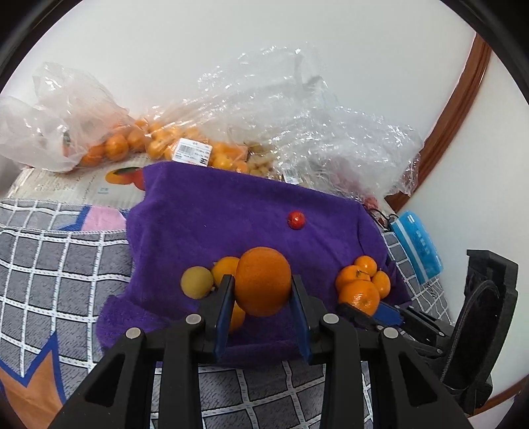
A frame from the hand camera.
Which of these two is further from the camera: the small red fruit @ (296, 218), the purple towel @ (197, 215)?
The small red fruit.
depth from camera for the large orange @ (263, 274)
0.103 m or so.
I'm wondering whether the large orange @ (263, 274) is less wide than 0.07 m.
yes
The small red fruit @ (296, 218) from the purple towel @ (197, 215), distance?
The distance is about 0.126 m.
